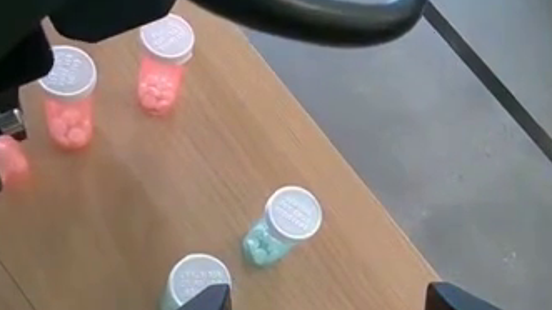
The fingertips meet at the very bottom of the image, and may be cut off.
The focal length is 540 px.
**Give me the side offset to the bottle at pixel [287, 225], measured from the fingertips. Use m. Answer in a sentence.**
The left-right offset of the bottle at pixel [287, 225] with respect to the end effector is 0.010 metres left.

**gripper cam: up or down to line up with the white cap at pixel [165, 34]? Answer in a sentence.**
To point straight at the white cap at pixel [165, 34], the robot's hand shifts in its camera picture up.

**Checking alignment with the white cap at pixel [165, 34]: does the arm go left or right? Answer in a sentence.**
From the hand's current position, the white cap at pixel [165, 34] is to the left.

**distance from camera to the white cap at pixel [165, 34] in m? Answer in a sentence.**
The white cap at pixel [165, 34] has a depth from the camera of 0.267 metres.

